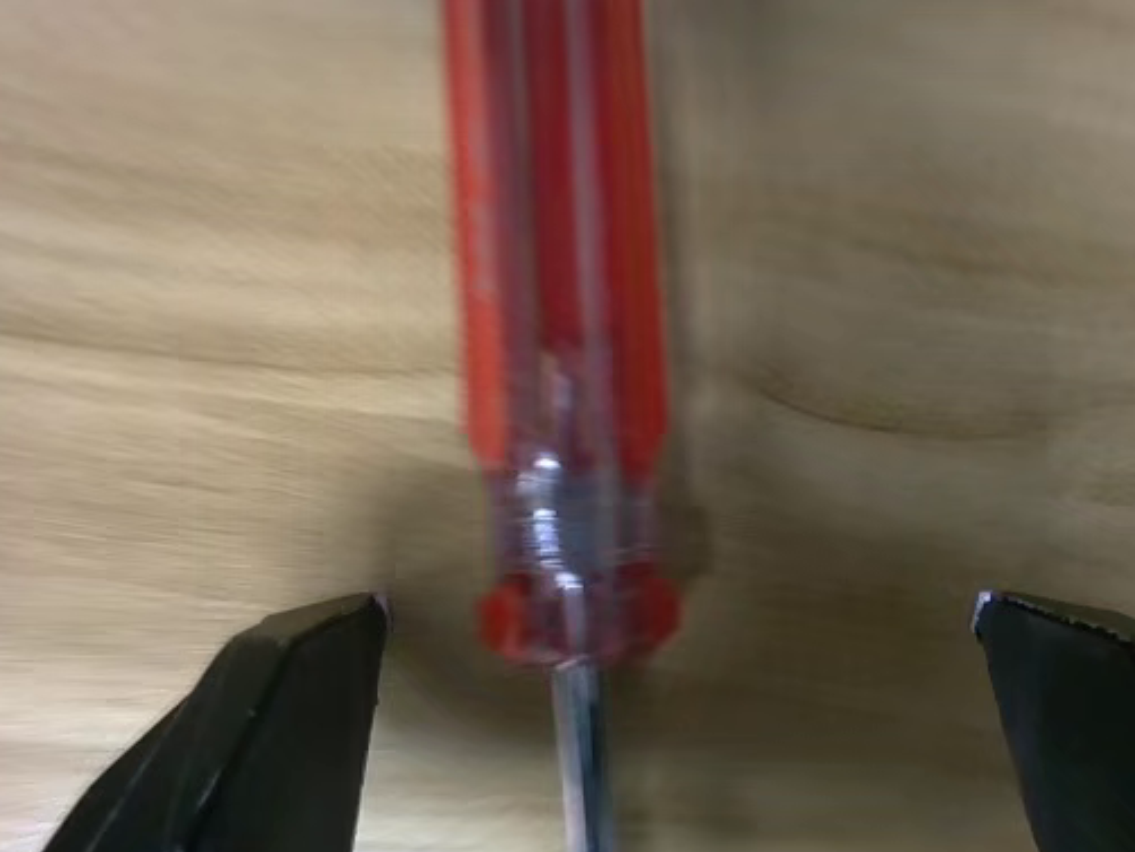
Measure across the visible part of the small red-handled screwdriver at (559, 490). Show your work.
Actual span: about 1.8 cm
Edges: (488, 494), (651, 486)
Span in the image = sqrt((651 - 488)^2 + (494 - 486)^2) = 163 px
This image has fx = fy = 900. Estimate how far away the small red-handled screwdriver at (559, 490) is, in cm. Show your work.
Distance = focal length * actual span / span in the image = 900 * 1.8 / 163 = 9.9 cm
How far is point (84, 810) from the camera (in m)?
0.064
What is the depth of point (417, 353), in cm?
10.9
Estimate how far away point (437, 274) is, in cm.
11.0
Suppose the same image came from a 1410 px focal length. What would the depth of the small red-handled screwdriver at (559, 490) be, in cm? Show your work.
Distance = focal length * actual span / span in the image = 1410 * 1.8 / 163 = 15.6 cm
